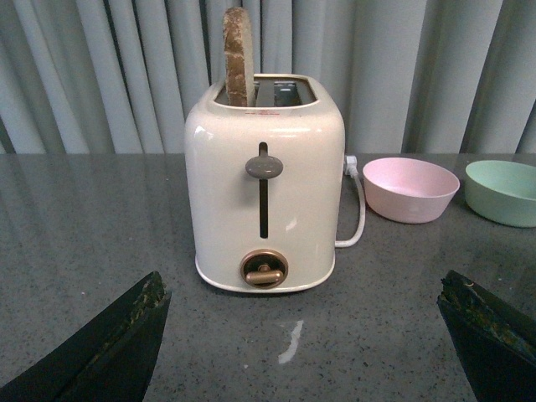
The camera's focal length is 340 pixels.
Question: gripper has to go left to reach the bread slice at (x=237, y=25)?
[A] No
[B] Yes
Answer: B

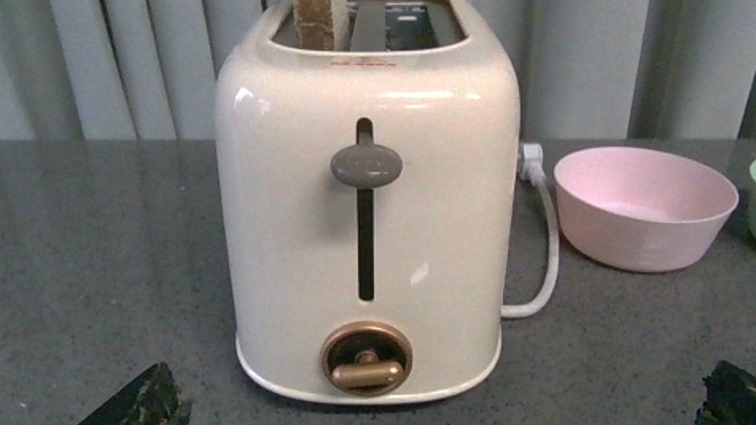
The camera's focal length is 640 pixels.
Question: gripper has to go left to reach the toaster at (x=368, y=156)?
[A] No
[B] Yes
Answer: B

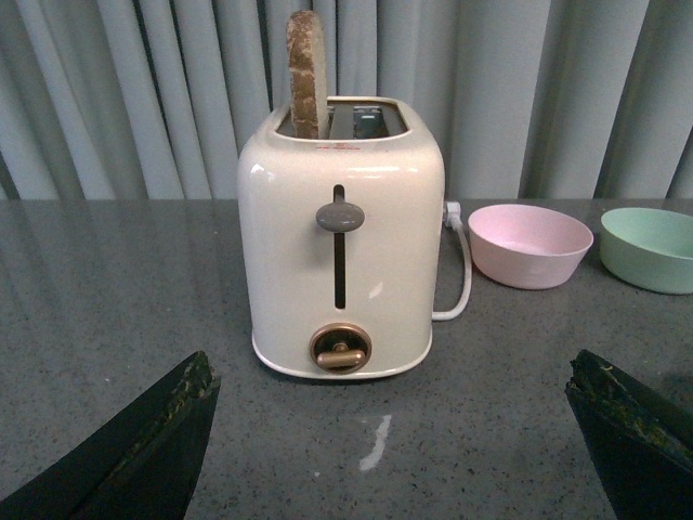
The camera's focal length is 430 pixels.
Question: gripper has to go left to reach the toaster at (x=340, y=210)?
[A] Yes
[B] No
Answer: A

